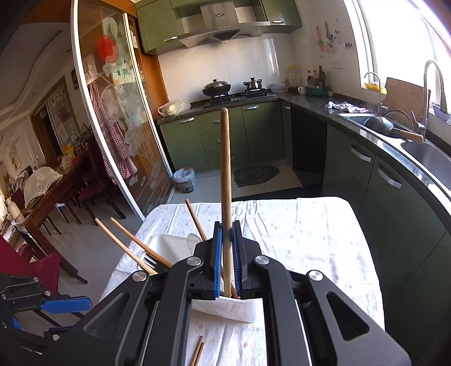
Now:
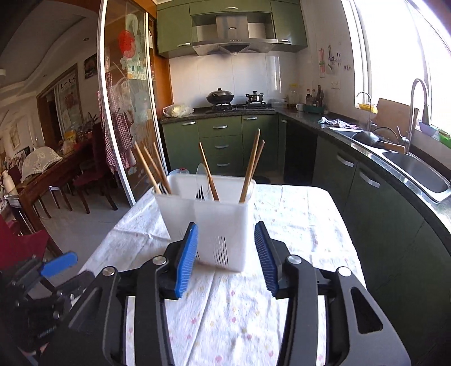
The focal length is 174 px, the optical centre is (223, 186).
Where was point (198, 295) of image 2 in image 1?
[209, 347]
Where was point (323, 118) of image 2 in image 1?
[330, 103]
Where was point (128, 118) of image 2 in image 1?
[121, 126]
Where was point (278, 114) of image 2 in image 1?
[280, 100]
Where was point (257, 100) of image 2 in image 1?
[256, 88]
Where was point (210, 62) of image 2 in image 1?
[201, 52]
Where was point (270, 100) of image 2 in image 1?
[270, 85]
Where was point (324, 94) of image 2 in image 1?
[326, 74]
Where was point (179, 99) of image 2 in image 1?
[173, 96]
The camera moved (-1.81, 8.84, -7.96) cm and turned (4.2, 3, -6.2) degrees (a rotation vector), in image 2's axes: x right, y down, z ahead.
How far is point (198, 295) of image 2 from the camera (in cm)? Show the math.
Same point in image 1: (209, 347)
Lens distortion: too large to triangulate
Depth ≈ 24.6 cm
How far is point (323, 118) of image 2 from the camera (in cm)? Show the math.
Same point in image 1: (330, 103)
Lens distortion: too large to triangulate
Depth ≈ 103.9 cm
